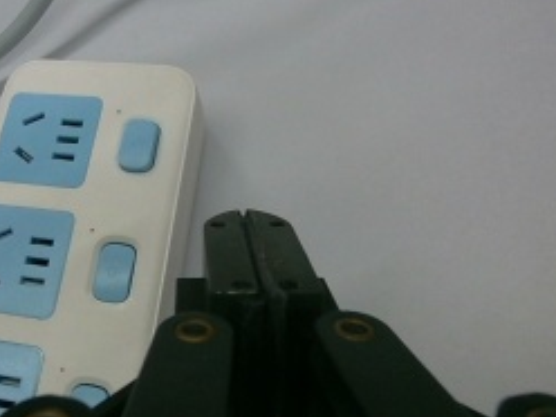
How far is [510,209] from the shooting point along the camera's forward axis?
18.2 cm

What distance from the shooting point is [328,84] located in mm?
199

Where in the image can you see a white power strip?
(68, 274)

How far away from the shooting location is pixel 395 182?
0.606 feet

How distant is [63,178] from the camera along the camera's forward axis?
15.1cm

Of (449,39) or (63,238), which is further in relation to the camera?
(449,39)

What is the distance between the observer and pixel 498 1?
213 mm

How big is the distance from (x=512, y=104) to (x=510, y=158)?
0.023 m

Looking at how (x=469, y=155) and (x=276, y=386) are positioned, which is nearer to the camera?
(x=276, y=386)

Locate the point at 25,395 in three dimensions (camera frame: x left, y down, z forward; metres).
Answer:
(0.071, 0.053, 0.128)

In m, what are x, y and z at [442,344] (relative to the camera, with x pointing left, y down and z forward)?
(-0.052, 0.044, 0.166)

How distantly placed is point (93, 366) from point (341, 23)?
0.537ft

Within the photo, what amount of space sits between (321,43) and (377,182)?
64 millimetres

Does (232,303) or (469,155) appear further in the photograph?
(469,155)

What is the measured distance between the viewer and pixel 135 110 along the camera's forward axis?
0.525 ft

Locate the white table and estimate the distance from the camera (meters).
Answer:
(456, 117), 0.195 meters

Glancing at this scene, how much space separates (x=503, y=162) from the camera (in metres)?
0.189

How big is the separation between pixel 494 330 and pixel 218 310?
0.396 feet

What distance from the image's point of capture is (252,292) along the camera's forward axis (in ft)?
0.265
